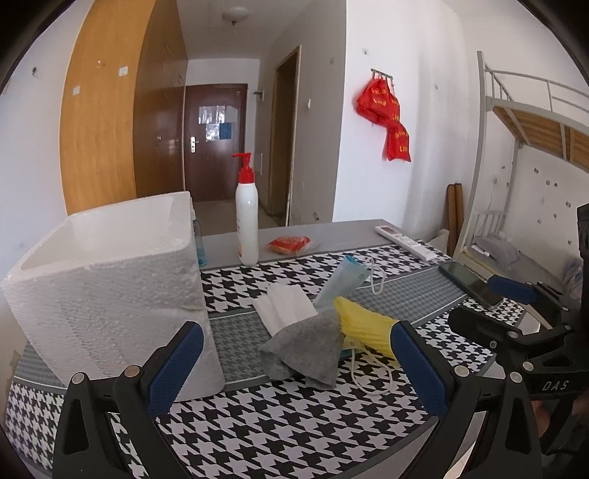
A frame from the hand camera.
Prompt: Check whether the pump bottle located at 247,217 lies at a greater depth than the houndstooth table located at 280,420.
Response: yes

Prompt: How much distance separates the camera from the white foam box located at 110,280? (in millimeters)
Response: Somewhere near 98 mm.

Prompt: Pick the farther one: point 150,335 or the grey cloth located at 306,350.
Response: Probably the grey cloth located at 306,350.

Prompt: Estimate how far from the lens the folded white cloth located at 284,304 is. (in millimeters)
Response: Approximately 298 mm.

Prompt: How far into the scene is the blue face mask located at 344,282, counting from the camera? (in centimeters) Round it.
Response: I'd estimate 28 cm.

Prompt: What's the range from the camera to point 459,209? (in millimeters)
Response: 1896 mm.

